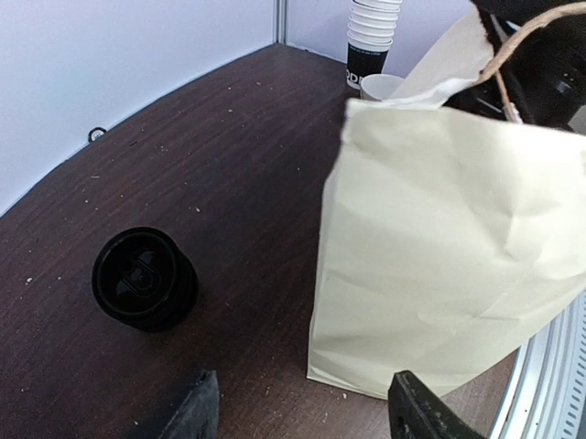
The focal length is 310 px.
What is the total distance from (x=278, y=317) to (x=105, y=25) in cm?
53.8

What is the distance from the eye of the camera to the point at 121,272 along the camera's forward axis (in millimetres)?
252

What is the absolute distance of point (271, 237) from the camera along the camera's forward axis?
34.7cm

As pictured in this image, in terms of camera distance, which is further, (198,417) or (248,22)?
(248,22)

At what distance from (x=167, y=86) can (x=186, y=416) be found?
0.65 metres

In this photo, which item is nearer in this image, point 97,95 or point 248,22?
point 97,95

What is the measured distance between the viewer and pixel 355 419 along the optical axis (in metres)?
0.23

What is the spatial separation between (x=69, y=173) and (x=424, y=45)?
739 mm

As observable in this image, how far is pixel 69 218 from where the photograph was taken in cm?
34.6

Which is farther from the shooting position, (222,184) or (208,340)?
(222,184)

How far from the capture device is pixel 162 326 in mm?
249

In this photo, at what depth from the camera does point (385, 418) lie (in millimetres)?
236

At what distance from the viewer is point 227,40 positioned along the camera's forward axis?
61.9 centimetres

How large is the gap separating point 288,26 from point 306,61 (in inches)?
7.47

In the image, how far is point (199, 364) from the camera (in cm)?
25.8

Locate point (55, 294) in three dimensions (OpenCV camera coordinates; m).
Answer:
(-0.291, 0.077, 0.280)

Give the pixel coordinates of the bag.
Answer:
(448, 246)

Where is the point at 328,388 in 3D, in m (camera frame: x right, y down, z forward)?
(0.025, 0.144, 0.252)
